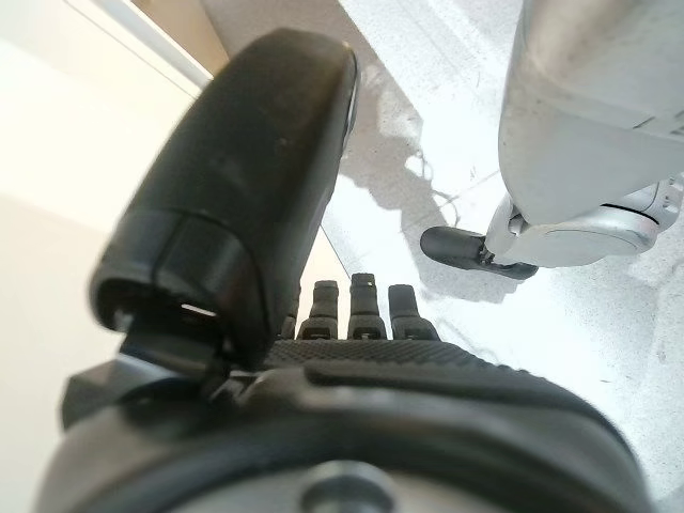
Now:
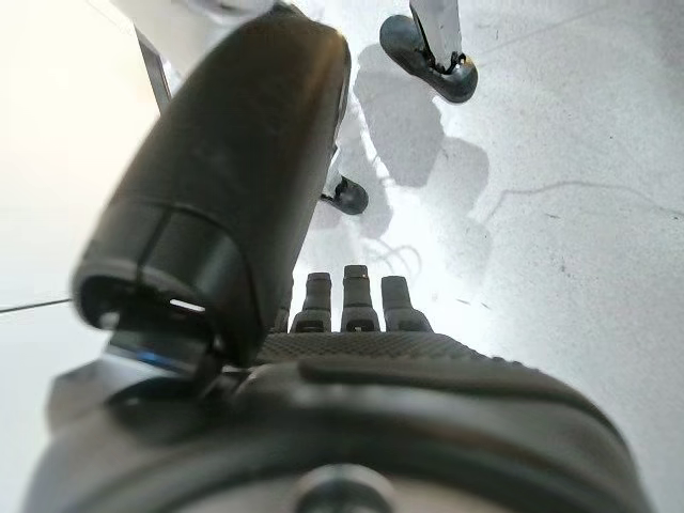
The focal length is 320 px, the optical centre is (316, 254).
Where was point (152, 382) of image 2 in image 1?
on the gripper
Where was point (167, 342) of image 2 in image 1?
on the gripper
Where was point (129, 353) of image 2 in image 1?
on the gripper
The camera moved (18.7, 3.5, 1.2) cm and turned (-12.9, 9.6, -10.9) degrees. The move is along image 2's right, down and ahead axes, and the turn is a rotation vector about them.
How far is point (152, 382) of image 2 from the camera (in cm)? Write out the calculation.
Match in image 1: it moves with the camera, so can't triangulate
Estimated depth ≈ 5.2 cm
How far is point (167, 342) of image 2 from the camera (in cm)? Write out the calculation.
Match in image 1: it moves with the camera, so can't triangulate
Estimated depth ≈ 5.3 cm
